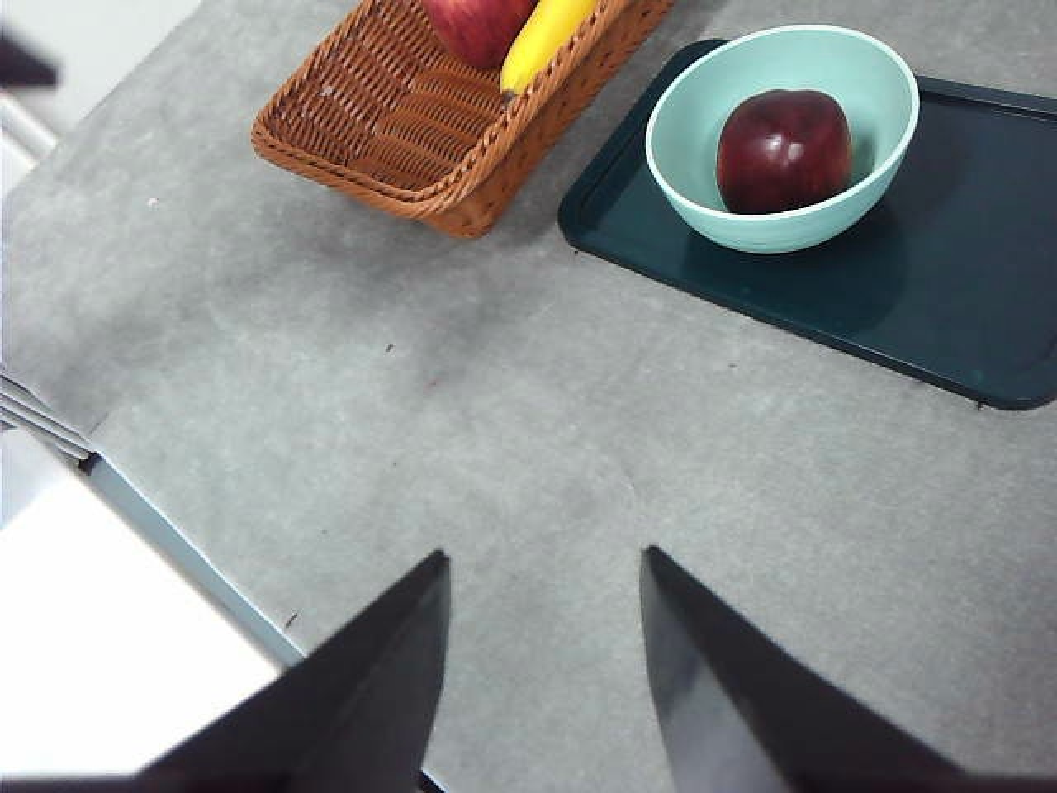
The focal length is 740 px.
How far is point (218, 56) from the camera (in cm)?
66.6
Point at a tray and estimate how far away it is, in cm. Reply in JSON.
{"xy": [960, 280], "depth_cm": 33.5}
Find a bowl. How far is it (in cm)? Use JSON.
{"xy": [696, 180], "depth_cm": 38.6}
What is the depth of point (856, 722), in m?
0.073
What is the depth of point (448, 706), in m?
0.321
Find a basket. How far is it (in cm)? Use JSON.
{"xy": [413, 132], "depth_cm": 50.8}
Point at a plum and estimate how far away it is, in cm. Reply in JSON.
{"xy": [783, 149], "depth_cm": 33.3}
